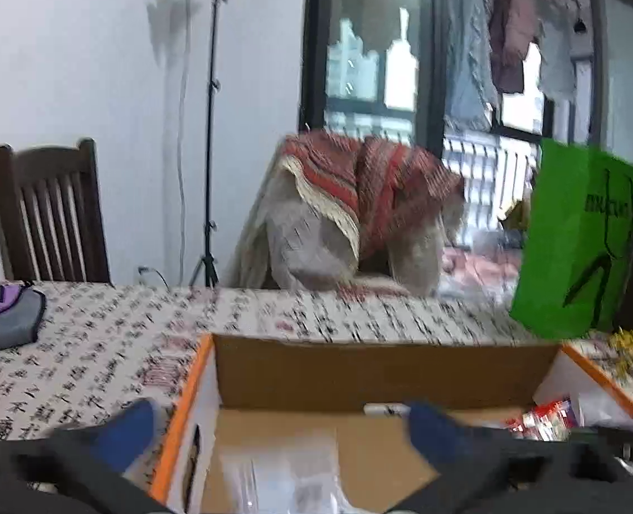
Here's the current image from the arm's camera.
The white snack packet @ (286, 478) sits 255 mm from the camera.
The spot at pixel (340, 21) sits 1800 mm from the camera.
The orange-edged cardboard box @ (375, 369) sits 327 mm from the camera.
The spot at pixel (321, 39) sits 1732 mm from the camera.
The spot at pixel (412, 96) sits 1981 mm from the camera.
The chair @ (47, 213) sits 762 mm from the camera.
